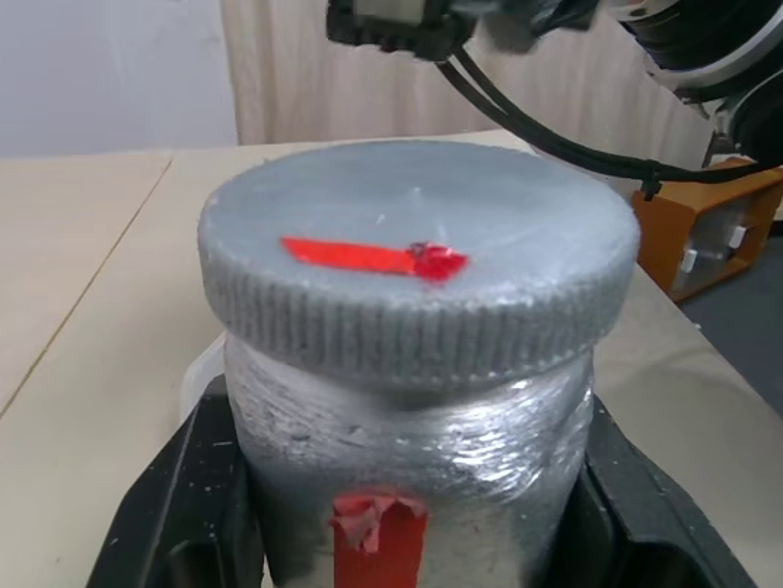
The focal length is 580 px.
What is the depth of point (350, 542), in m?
0.061
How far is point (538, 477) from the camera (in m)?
0.061
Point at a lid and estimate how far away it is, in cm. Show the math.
Location: (547, 238)
Edges: (201, 264), (632, 264)
Apparent size = 632 - 201 = 431 px
Real size ≈ 4.3 cm
Distance = focal length · real size / apparent size = 580 · 4.3 / 431 = 5.8 cm
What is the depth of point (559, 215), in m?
0.062
